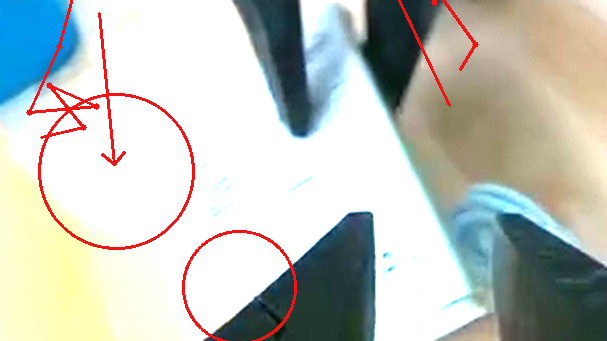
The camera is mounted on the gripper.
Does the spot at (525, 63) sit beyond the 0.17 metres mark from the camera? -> yes
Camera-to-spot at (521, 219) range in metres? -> about 0.104 metres
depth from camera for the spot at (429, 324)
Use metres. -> about 0.177 metres
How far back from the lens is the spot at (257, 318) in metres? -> about 0.072 metres
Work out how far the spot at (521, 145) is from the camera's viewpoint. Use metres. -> about 0.225 metres
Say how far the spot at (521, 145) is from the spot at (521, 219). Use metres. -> about 0.129 metres
